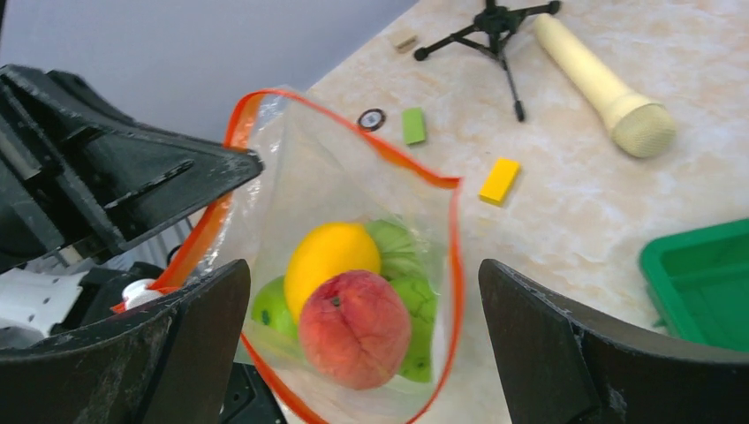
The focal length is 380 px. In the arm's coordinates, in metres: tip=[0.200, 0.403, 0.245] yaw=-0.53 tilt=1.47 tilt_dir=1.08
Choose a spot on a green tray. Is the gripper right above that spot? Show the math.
Green tray: pixel (695, 261)
Spot straight below the gripper: (414, 331)
Gap right in the image ≈ 0.195 m
Gap up in the image ≈ 0.062 m
Image right, in the arm's axes = (cos(yaw), sin(yaw)) = (cos(-0.53), sin(-0.53)) = (0.863, -0.506)
Image up, in the arm's axes = (-sin(yaw), cos(yaw)) = (0.506, 0.863)
Move = gap right × image right + gap up × image up = 0.195 × (0.863, -0.506) + 0.062 × (0.506, 0.863) = (0.200, -0.045) m
Goal = tip + move = (0.200, 0.403) + (0.200, -0.045) = (0.400, 0.358) m
Length of the move = √(0.200² + (-0.045)²) = 0.205 m
Lined up (within 0.02 m)? 0.205 ≥ 0.02, so no
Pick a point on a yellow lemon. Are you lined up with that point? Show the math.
Yellow lemon: pixel (336, 249)
Spot straight below the gripper: (414, 331)
Gap right in the image ≈ -0.051 m
Gap up in the image ≈ 0.062 m
Image right, in the arm's axes = (cos(yaw), sin(yaw)) = (cos(-0.53), sin(-0.53)) = (0.863, -0.506)
Image up, in the arm's axes = (-sin(yaw), cos(yaw)) = (0.506, 0.863)
Move = gap right × image right + gap up × image up = -0.051 × (0.863, -0.506) + 0.062 × (0.506, 0.863) = (-0.013, 0.079) m
Goal = tip + move = (0.200, 0.403) + (-0.013, 0.079) = (0.187, 0.482) m
Length of the move = √((-0.013)² + 0.079²) = 0.080 m
Lined up (within 0.02 m)? 0.080 ≥ 0.02, so no
